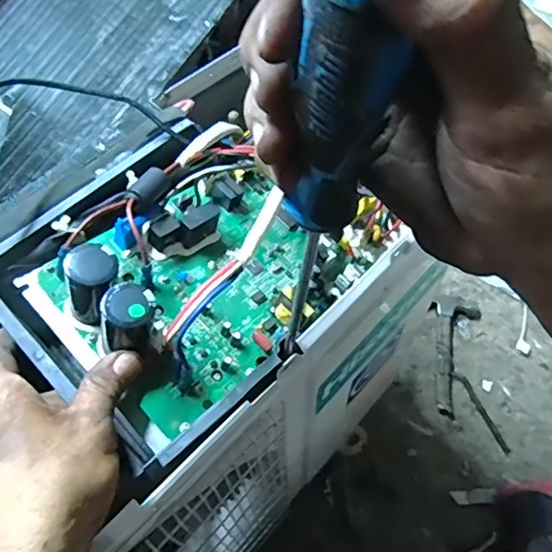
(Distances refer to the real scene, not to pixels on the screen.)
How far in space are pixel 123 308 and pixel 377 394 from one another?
23.42 inches

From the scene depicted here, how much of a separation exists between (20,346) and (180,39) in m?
0.44

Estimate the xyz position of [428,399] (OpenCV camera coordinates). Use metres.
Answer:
(0.247, 0.199, 0.884)

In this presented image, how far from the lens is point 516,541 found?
29.83 inches

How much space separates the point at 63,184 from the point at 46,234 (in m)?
0.04

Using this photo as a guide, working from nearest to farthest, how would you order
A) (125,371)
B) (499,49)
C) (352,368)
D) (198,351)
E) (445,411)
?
(499,49) < (125,371) < (198,351) < (352,368) < (445,411)

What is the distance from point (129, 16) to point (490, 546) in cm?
84.2

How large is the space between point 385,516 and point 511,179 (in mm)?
753

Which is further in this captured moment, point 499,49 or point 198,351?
point 198,351

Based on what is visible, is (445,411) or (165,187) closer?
(165,187)

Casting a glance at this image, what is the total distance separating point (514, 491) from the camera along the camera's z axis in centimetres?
80.7

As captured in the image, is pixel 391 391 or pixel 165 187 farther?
pixel 391 391

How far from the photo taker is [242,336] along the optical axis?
367 millimetres

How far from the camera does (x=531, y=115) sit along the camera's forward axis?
0.13m

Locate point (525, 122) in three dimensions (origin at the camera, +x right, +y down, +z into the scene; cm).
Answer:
(5.9, -3.7, 12.9)

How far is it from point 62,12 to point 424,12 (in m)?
0.65

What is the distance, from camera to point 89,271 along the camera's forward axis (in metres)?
0.31

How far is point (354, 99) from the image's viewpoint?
0.15 meters

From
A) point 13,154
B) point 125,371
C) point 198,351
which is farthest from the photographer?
point 13,154

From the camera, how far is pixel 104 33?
2.083 ft

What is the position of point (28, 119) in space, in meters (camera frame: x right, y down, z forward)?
(-0.288, -0.183, 0.631)

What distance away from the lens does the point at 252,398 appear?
322mm

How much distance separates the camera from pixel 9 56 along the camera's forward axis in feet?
2.07
